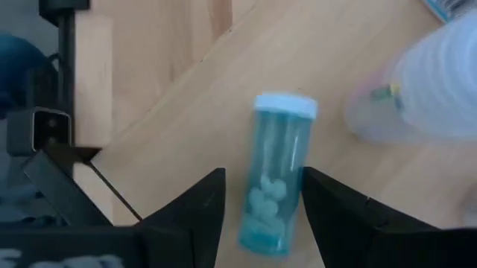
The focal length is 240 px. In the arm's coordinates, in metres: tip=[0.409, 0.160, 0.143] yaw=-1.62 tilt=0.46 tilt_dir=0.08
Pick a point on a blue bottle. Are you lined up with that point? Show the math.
Blue bottle: pixel (285, 112)
Spot straight below the gripper: (262, 175)
Offset right in the image ≈ 0.010 m
Offset up in the image ≈ 0.027 m
Image right, in the arm's axes = (cos(yaw), sin(yaw)) = (cos(-1.62), sin(-1.62)) = (-0.049, -0.999)
Image up, in the arm's axes = (-sin(yaw), cos(yaw)) = (0.999, -0.049)
Move = offset right * image right + offset up * image up = 0.010 * (-0.049, -0.999) + 0.027 * (0.999, -0.049) = (0.026, -0.011) m
Goal = tip + move = (0.409, 0.160) + (0.026, -0.011) = (0.435, 0.149) m
Distance to move = sqrt(0.026^2 + (-0.011)^2) = 0.028 m
Lined up (within 0.02 m)? 0.028 >= 0.02, so no
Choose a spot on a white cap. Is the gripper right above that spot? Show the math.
White cap: pixel (299, 105)
Spot straight below the gripper: (262, 175)
Offset right in the image ≈ 0.015 m
Offset up in the image ≈ 0.029 m
Image right, in the arm's axes = (cos(yaw), sin(yaw)) = (cos(-1.62), sin(-1.62)) = (-0.049, -0.999)
Image up, in the arm's axes = (-sin(yaw), cos(yaw)) = (0.999, -0.049)
Move = offset right * image right + offset up * image up = 0.015 * (-0.049, -0.999) + 0.029 * (0.999, -0.049) = (0.028, -0.016) m
Goal = tip + move = (0.409, 0.160) + (0.028, -0.016) = (0.437, 0.144) m
Distance to move = sqrt(0.028^2 + (-0.016)^2) = 0.032 m
Lined up (within 0.02 m)? 0.032 >= 0.02, so no
